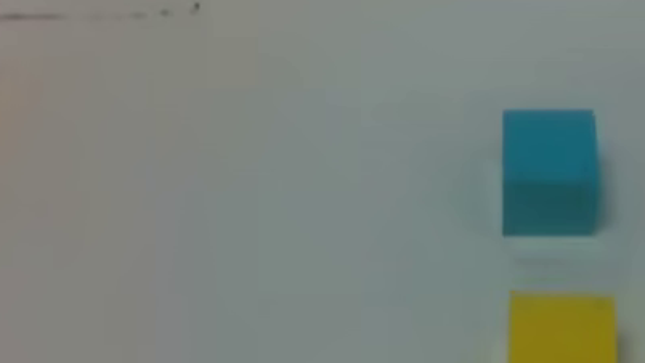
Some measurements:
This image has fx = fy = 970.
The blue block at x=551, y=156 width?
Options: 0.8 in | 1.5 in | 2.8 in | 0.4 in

1.5 in

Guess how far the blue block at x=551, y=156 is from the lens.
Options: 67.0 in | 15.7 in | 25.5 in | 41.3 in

15.7 in

